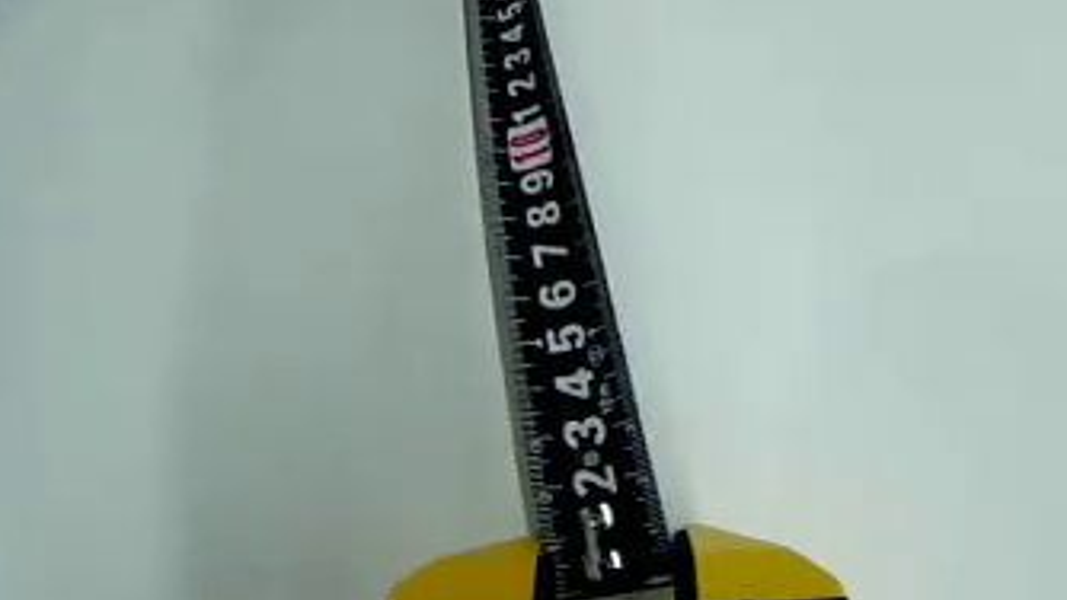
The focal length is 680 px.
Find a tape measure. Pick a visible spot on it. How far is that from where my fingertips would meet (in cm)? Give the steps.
Where the fingertips would meet: pixel (639, 530), depth: about 12.5 cm
Tape measure: pixel (583, 451), depth: about 12.1 cm
Forward = object depth - fingertip depth = 12.1 - 12.5 = -0.4 cm
Right of the fingertips: about -1.1 cm
Down from the fingertips: about -1.9 cm
Straight-line distance = sqrt(forward^2 + right^2 + down^2) = sqrt((-0.4)^2 + (-1.1)^2 + (-1.9)^2) = 2.2 cm
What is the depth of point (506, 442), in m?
0.14
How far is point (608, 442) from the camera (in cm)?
12.2
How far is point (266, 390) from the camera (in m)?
0.14
